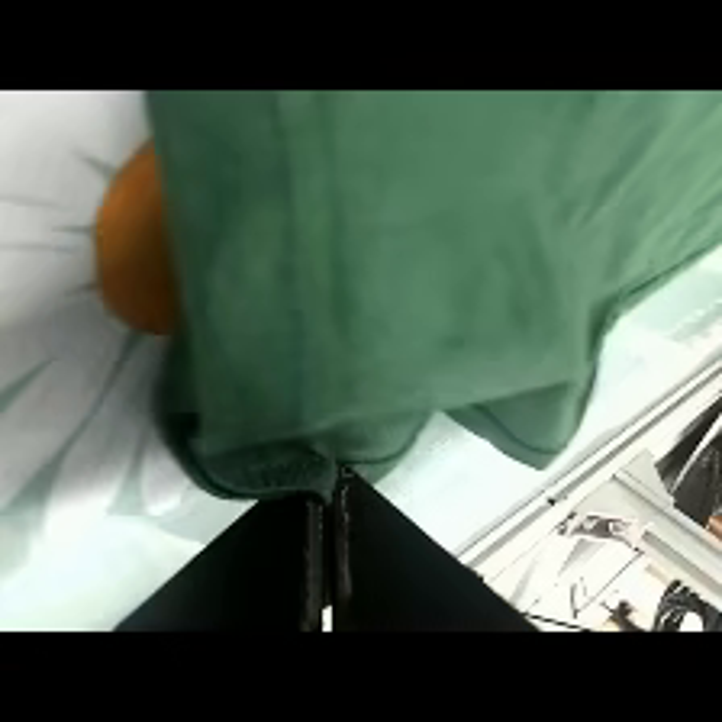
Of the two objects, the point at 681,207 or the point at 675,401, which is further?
the point at 675,401

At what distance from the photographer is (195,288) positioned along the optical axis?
116 millimetres

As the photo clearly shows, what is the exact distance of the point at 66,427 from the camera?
0.386 ft

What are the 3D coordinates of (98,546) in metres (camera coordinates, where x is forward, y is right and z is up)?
(0.142, -0.044, -0.032)

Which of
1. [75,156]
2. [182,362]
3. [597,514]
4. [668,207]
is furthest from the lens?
[597,514]

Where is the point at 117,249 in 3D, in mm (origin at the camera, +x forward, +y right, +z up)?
(104, -29, 17)

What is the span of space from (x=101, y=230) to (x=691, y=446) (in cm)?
57.4

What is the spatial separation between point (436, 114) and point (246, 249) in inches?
1.57

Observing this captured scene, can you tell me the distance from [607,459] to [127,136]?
0.348 m

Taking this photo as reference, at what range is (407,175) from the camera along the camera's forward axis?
5.22 inches

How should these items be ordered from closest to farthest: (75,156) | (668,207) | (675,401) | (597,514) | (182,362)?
(75,156)
(182,362)
(668,207)
(597,514)
(675,401)

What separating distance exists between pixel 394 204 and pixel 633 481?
0.996ft

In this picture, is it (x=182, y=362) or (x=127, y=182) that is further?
(x=182, y=362)

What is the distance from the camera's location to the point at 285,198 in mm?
116

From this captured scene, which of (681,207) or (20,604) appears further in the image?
(681,207)

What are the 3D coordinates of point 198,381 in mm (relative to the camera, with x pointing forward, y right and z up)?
(131, -23, -1)

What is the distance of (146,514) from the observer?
14.6 centimetres

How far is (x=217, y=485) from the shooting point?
15.4cm

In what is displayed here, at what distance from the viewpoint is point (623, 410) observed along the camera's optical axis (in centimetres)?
38.4

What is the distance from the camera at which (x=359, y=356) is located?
0.156 m

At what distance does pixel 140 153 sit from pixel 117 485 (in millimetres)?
62

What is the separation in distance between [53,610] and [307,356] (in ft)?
0.222

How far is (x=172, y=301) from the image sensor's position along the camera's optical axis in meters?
0.116
